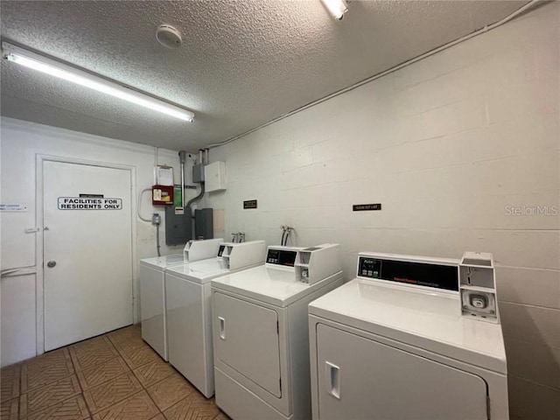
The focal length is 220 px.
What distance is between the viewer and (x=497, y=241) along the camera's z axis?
143cm

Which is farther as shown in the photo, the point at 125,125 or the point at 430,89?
the point at 125,125

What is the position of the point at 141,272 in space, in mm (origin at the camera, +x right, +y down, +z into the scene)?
(-1660, 749, 2680)

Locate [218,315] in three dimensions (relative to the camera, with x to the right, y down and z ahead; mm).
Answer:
(-462, 790, 1677)

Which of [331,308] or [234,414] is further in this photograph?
[234,414]

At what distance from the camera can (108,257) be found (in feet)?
9.83

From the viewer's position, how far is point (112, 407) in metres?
1.79

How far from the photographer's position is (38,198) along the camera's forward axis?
253 cm

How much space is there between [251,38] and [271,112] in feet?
3.41

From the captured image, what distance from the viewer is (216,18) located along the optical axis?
1283 mm

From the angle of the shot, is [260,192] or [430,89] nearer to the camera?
[430,89]

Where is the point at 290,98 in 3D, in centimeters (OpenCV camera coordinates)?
(10, -110, 221)

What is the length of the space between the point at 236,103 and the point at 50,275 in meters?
2.89

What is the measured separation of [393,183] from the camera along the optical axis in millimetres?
1821

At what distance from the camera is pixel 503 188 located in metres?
1.39

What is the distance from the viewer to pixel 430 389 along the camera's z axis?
0.86 m

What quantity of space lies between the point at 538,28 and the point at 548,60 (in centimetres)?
20

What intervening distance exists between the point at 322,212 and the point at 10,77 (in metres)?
2.73

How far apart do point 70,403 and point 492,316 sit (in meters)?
3.01

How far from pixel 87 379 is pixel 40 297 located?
3.71ft

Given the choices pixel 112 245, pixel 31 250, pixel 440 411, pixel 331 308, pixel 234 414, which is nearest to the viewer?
pixel 440 411

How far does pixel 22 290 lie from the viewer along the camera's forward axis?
2412 mm

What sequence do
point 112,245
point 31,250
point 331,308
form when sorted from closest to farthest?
point 331,308 < point 31,250 < point 112,245
